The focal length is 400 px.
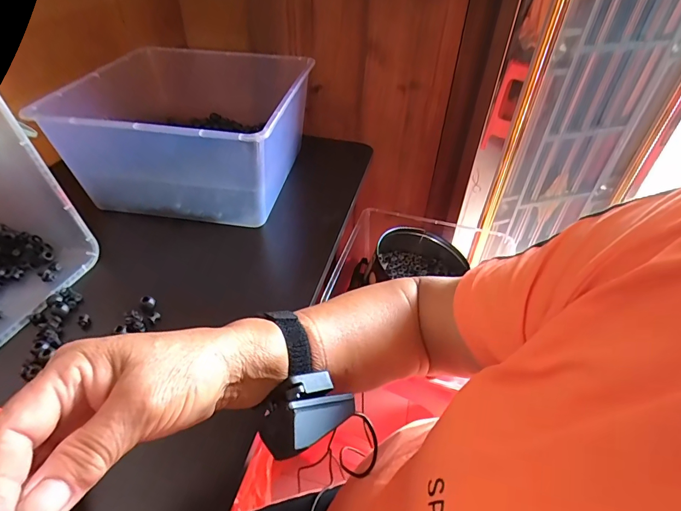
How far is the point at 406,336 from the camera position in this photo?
0.341 meters

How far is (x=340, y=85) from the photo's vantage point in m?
0.747

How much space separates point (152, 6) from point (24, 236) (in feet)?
1.860

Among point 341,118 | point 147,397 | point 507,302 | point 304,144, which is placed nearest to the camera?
point 147,397

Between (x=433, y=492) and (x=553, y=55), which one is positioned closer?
(x=433, y=492)

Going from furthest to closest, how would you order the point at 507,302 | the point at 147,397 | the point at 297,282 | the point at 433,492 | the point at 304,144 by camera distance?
the point at 304,144 > the point at 297,282 > the point at 507,302 > the point at 433,492 > the point at 147,397

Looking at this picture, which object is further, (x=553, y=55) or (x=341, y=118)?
(x=341, y=118)

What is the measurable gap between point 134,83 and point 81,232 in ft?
0.974

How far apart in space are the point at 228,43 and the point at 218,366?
2.467 ft

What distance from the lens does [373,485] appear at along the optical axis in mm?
345

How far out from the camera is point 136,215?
1.816 feet

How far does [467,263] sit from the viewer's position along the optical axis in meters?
0.806

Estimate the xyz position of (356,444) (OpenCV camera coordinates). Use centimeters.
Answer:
(2.4, 28.0, 58.9)

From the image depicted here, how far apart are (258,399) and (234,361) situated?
47 mm

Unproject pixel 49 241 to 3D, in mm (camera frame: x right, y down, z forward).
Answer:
(-353, -18, 478)

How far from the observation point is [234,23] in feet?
2.361

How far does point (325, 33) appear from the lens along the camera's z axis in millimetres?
673

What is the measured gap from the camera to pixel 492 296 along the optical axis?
273 mm

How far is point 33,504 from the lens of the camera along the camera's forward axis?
15.9 cm

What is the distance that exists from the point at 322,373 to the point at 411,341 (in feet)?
0.330

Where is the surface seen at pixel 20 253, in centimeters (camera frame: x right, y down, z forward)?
(-37.2, -0.3, 45.8)

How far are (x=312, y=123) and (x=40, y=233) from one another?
0.512 metres
